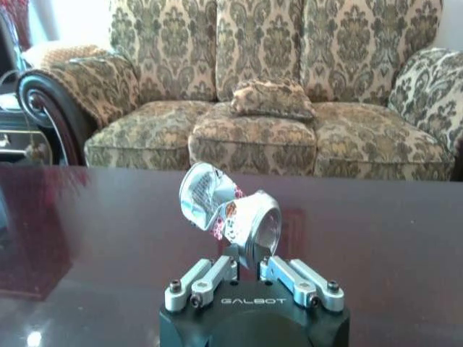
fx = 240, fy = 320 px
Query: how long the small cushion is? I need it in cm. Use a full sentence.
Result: The estimated length of the small cushion is 37.9 centimetres.
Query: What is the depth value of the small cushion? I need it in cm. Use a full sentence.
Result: The camera sees the small cushion at a depth of 114.6 centimetres.
